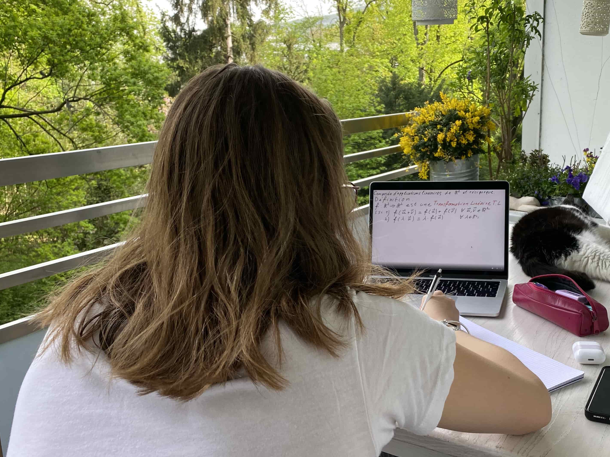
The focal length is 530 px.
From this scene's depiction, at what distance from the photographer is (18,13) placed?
5148 millimetres

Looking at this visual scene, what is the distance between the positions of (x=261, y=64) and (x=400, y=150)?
3146 mm

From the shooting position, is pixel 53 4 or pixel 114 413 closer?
pixel 114 413

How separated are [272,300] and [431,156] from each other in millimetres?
1554

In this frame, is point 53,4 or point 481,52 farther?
point 53,4

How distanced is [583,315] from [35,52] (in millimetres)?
5615

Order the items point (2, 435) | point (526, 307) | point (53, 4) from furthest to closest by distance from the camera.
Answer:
point (53, 4) → point (2, 435) → point (526, 307)

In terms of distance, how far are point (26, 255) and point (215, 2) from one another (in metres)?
3.64

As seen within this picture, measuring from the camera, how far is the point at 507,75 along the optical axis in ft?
12.3

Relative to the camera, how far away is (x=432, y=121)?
203 centimetres

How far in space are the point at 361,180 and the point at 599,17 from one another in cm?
172

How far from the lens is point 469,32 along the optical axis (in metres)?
7.50

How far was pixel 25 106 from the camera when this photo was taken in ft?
17.4

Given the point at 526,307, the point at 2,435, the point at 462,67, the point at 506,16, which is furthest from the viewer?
the point at 462,67

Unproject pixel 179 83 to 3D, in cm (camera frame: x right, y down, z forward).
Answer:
(-153, -177, 644)

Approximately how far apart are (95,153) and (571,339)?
75.9 inches

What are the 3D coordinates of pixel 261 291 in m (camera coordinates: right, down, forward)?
(-0.05, 0.07, 0.60)

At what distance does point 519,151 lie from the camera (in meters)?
4.02

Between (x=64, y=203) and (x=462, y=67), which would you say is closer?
(x=462, y=67)

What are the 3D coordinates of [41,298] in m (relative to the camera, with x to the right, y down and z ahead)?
(-0.49, 0.13, 0.98)

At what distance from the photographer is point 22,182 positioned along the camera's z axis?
1907 mm

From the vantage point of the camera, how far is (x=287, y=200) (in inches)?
25.0

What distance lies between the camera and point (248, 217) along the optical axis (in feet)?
2.04
